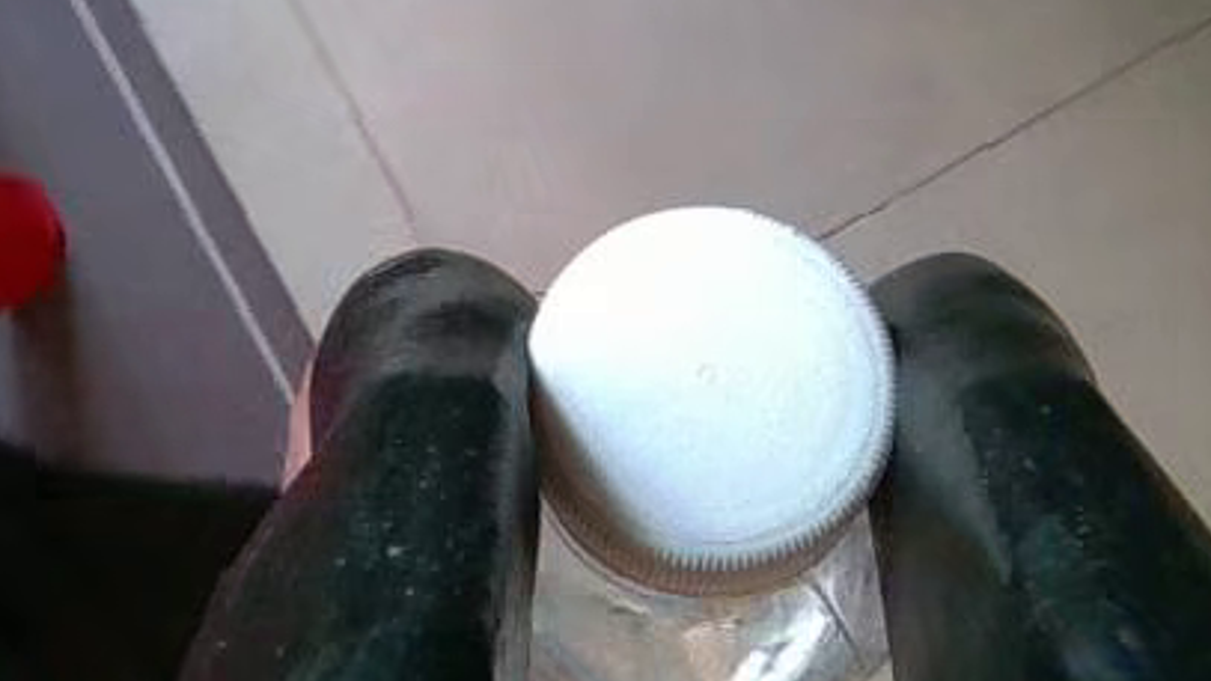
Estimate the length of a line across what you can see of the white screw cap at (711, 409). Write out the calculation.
Physical size ≈ 2.8 cm
Edges: (711, 209), (711, 590)
Size in the image = 590 − 209 = 381 px
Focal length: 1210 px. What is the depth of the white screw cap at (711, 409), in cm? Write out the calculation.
Depth = focal length × physical size / size in the image = 1210 × 2.8 / 381 = 8.9 cm
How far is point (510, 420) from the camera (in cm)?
7.3
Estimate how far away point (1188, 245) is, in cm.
62.2
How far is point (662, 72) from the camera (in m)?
0.662
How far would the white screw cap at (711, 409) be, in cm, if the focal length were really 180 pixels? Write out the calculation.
Depth = focal length × physical size / size in the image = 180 × 2.8 / 381 = 1.3 cm
